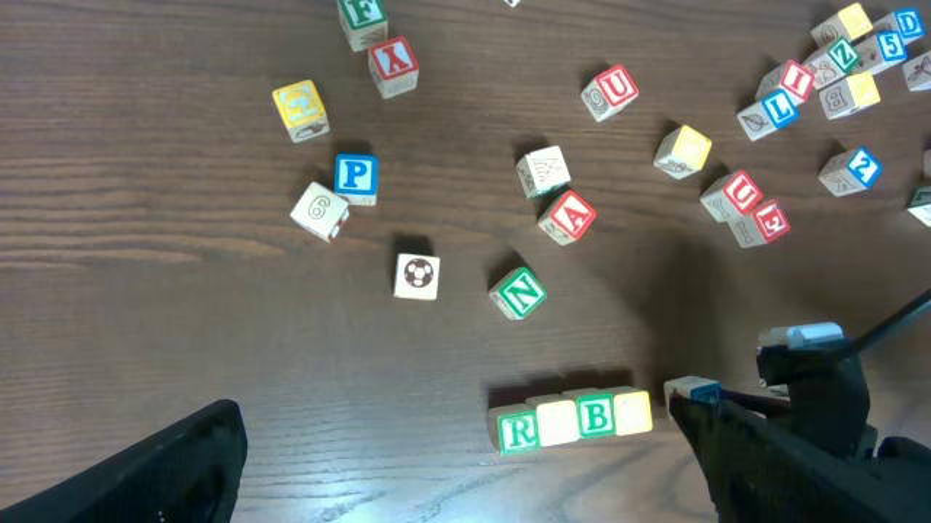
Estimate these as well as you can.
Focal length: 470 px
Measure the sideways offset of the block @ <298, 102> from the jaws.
left by 12 cm
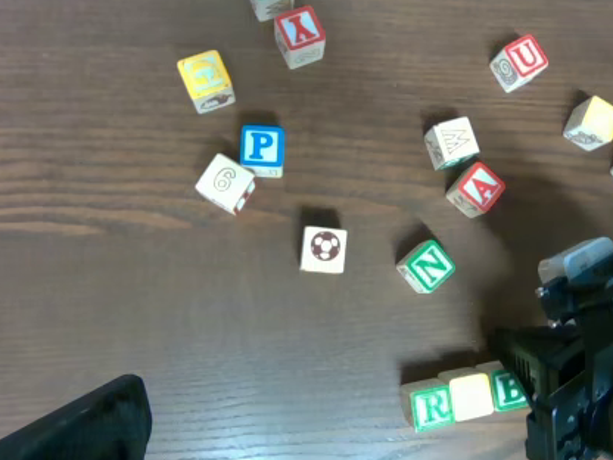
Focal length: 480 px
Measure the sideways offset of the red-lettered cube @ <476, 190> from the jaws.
right by 8 cm
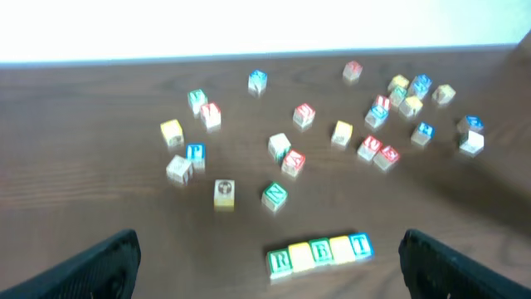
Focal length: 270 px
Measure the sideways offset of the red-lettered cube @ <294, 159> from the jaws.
right by 4 cm
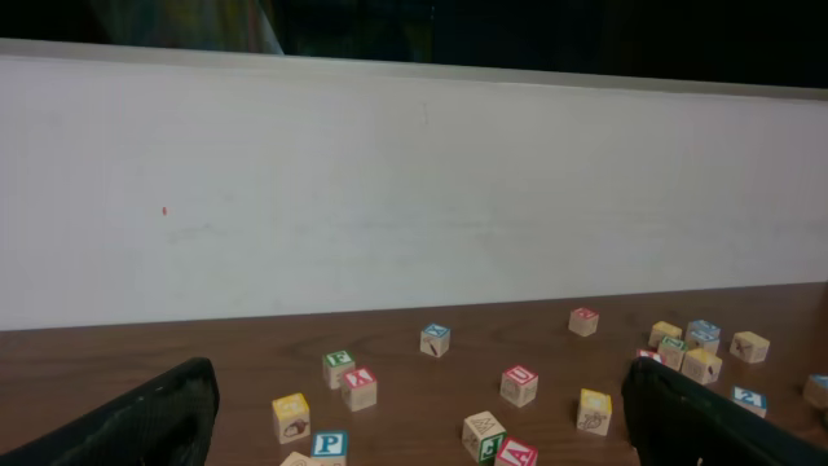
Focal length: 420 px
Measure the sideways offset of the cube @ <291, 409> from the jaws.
left by 12 cm
